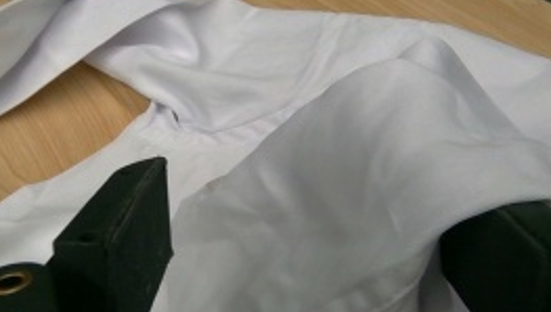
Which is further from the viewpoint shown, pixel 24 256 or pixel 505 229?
pixel 24 256

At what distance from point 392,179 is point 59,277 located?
0.07m

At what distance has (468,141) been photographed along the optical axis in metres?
0.10

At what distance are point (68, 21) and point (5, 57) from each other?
0.04 meters

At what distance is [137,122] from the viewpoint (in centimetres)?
25.0

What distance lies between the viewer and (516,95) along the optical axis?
226 mm

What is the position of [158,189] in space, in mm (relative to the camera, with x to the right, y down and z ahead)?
(-25, 7, 96)

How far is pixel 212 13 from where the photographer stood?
0.30m

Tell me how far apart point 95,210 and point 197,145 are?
0.530 feet

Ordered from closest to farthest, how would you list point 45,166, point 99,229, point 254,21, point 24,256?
point 99,229 → point 24,256 → point 45,166 → point 254,21

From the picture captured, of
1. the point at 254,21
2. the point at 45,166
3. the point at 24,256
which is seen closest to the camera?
the point at 24,256

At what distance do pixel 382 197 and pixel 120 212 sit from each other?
0.06 metres

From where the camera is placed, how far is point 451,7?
31.5cm

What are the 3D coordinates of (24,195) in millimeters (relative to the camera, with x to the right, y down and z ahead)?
(-122, 19, 216)

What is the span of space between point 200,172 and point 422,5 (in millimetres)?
199

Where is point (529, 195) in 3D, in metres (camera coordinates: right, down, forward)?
(0.044, 0.007, 0.081)

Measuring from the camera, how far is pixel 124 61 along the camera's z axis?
0.26 metres

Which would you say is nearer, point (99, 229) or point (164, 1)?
point (99, 229)

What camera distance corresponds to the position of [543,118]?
218 millimetres

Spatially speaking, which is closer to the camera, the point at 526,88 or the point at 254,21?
the point at 526,88

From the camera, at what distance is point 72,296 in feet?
0.23

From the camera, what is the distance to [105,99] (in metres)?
0.28
